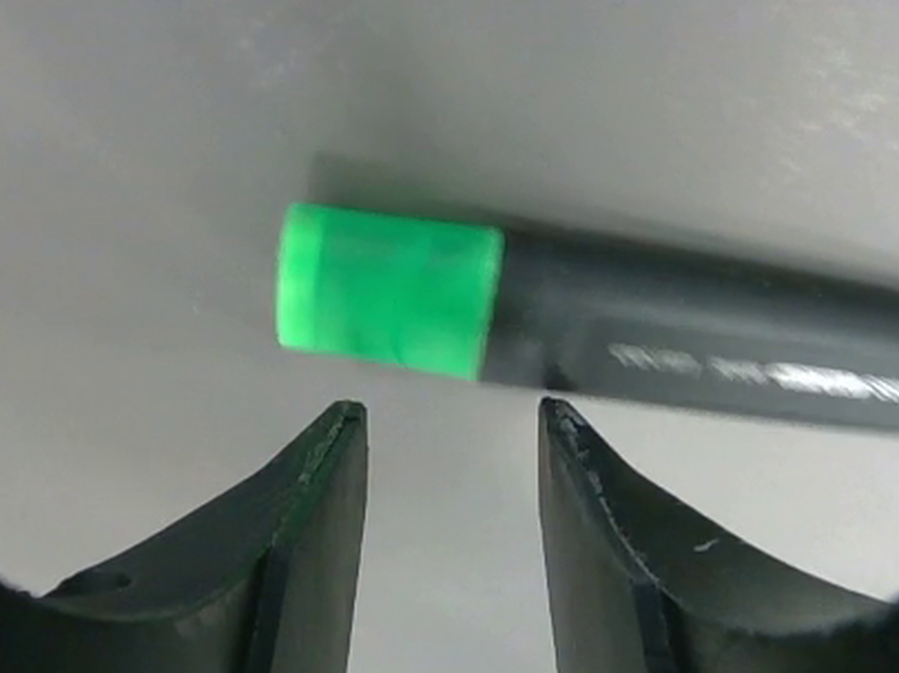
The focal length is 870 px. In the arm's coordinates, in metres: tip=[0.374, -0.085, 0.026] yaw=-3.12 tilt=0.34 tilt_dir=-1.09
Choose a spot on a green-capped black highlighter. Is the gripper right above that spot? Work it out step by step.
Green-capped black highlighter: at (592, 315)
Going straight down, the gripper lands at: (459, 382)
Error right in the image ≈ 0.023 m
Error up in the image ≈ 0.025 m
Image right, in the arm's axes = (cos(yaw), sin(yaw)) = (cos(-3.12), sin(-3.12)) = (-1.000, -0.022)
Image up, in the arm's axes = (-sin(yaw), cos(yaw)) = (0.022, -1.000)
Move = error right × image right + error up × image up = 0.023 × (-1.000, -0.022) + 0.025 × (0.022, -1.000) = (-0.022, -0.026) m
Target = tip + move = (0.374, -0.085) + (-0.022, -0.026) = (0.352, -0.111) m
Length of the move = √((-0.022)² + (-0.026)²) = 0.034 m
Lined up (within 0.02 m)? 0.034 ≥ 0.02, so no
